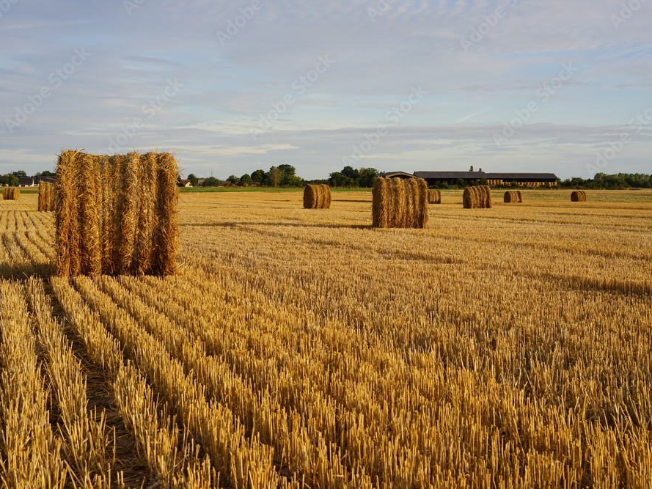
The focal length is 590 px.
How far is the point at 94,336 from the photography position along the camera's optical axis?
5.68 meters

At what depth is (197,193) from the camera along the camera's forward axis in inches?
2722

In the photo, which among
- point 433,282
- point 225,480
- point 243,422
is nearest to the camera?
point 225,480

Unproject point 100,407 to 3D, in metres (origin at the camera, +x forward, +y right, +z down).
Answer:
(4.26, -1.63, 1.18)

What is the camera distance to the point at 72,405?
13.4 ft

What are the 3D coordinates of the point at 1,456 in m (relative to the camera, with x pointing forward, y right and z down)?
(3.42, -1.88, 1.23)

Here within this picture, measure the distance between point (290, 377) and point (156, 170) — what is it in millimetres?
6652

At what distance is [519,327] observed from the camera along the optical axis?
615 cm

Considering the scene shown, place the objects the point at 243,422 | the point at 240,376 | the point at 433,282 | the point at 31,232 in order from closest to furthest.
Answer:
the point at 243,422 → the point at 240,376 → the point at 433,282 → the point at 31,232

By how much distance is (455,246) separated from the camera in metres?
13.9

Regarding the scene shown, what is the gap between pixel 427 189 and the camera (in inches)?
787

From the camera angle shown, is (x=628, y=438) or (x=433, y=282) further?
(x=433, y=282)

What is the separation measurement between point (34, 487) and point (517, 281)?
24.3ft

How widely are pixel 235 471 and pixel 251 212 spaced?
93.2ft

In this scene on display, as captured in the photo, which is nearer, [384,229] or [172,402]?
[172,402]

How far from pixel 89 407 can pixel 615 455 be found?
3482mm

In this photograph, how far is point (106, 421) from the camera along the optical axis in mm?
3999

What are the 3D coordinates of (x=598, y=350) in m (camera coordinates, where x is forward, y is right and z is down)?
(5.24, 2.44, 0.95)

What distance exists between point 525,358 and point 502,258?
6.83 metres

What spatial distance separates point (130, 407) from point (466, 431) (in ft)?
7.33

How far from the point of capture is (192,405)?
12.7ft

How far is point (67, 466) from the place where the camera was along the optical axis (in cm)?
323

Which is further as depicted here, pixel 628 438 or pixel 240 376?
pixel 240 376
